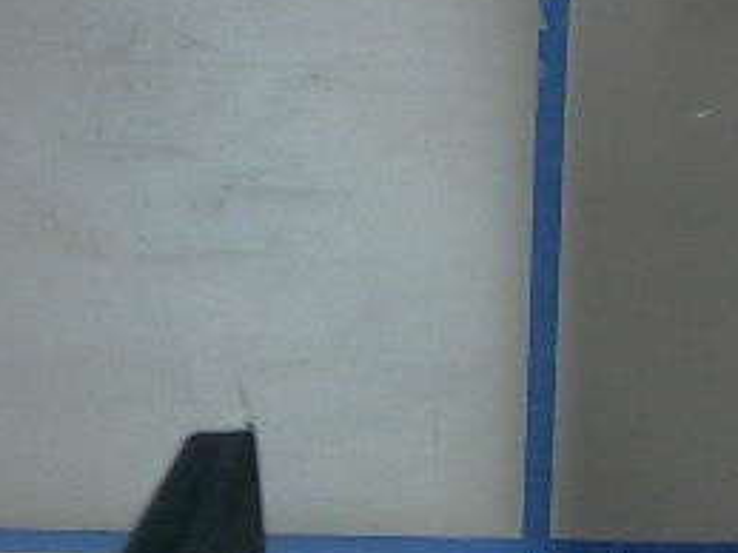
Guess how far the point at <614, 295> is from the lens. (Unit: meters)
About 0.455 m.
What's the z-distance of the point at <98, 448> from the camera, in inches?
About 19.7 in.
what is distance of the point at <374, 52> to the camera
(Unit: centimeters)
About 43.6 cm.
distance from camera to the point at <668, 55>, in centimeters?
About 42.4 cm.
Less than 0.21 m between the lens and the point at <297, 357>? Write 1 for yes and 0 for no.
0
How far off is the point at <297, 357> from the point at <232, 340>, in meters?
About 0.023 m.
